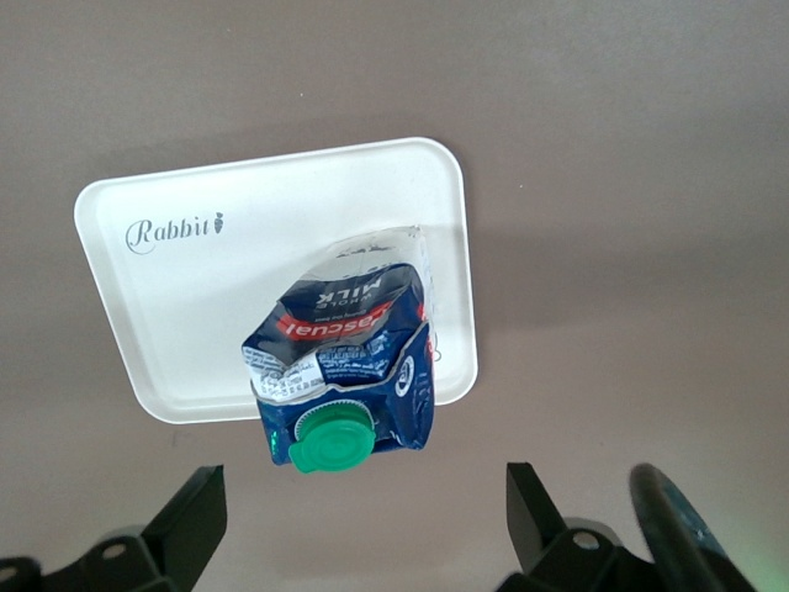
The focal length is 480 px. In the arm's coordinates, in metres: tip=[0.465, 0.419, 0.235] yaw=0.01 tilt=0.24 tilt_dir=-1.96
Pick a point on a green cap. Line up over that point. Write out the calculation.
Green cap: at (335, 434)
Going straight down, the gripper lands at: (376, 422)
Gap right in the picture ≈ -0.016 m
Gap up in the picture ≈ -0.002 m
Picture right, in the arm's axes = (cos(yaw), sin(yaw)) = (cos(0.01), sin(0.01)) = (1.000, 0.010)
Picture up, in the arm's axes = (-sin(yaw), cos(yaw)) = (-0.010, 1.000)
Move = gap right · picture right + gap up · picture up = -0.016 · (1.000, 0.010) + (-0.002) · (-0.010, 1.000) = (-0.016, -0.002) m
New position = tip + move = (0.465, 0.419) + (-0.016, -0.002) = (0.449, 0.417) m
Distance to move = √((-0.016)² + (-0.002)²) = 0.016 m
Lined up before moving (within 0.02 m)? 0.016 < 0.02, so yes
